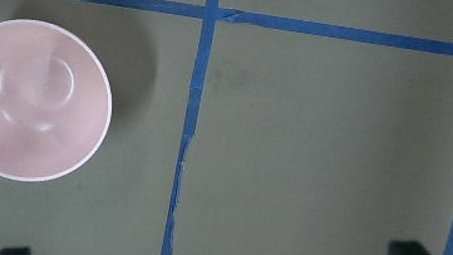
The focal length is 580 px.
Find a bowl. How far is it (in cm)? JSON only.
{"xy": [28, 102], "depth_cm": 46.7}
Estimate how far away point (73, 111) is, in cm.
46.1
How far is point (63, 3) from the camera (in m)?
0.451
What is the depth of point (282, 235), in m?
0.489
